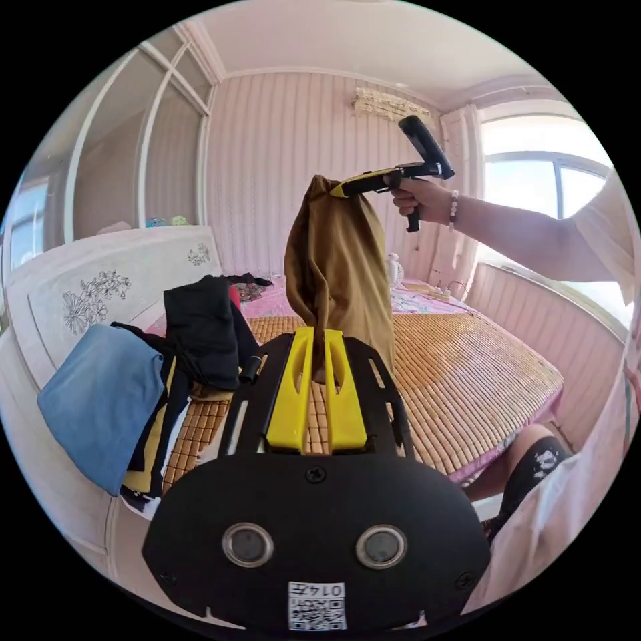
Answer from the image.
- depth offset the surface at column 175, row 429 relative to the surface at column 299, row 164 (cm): -103.2
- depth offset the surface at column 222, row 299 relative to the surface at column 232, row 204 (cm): -92.9
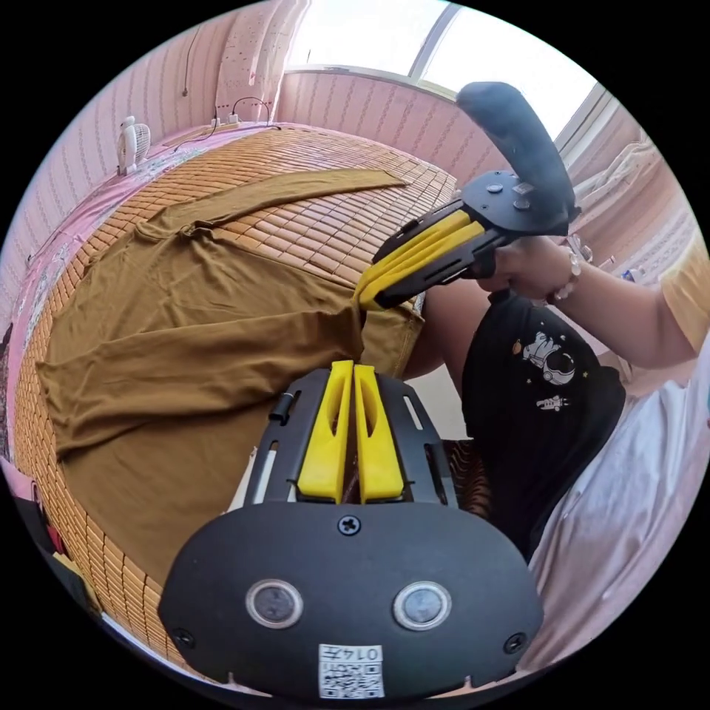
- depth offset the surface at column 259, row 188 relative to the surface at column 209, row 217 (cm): 4.5
